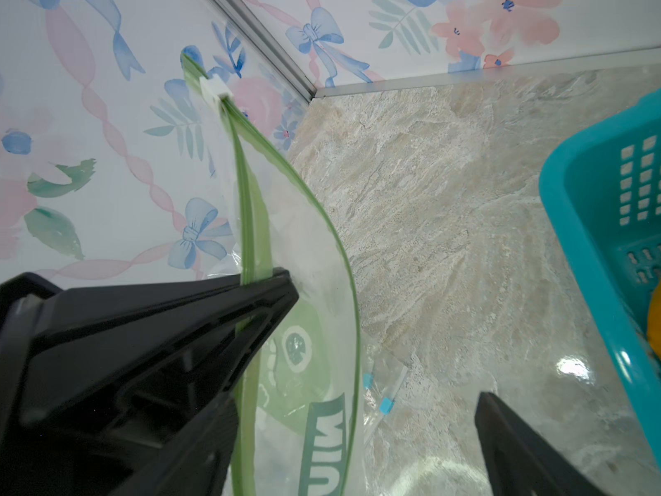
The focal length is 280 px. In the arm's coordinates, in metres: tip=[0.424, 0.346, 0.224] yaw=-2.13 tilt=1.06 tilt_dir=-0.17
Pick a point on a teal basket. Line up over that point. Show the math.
Teal basket: pixel (624, 176)
Where the gripper would land: (491, 405)
Offset right in the image ≈ 0.125 m
Offset up in the image ≈ 0.129 m
Image right, in the arm's axes = (cos(yaw), sin(yaw)) = (cos(-2.13), sin(-2.13)) = (-0.531, -0.848)
Image up, in the arm's axes = (-sin(yaw), cos(yaw)) = (0.848, -0.531)
Move = offset right · image right + offset up · image up = 0.125 · (-0.531, -0.848) + 0.129 · (0.848, -0.531) = (0.043, -0.174) m
Goal = tip + move = (0.424, 0.346) + (0.043, -0.174) = (0.467, 0.172) m
Length of the move = √(0.043² + (-0.174)²) = 0.179 m
Lined up before moving (within 0.02 m)? 0.179 ≥ 0.02, so no
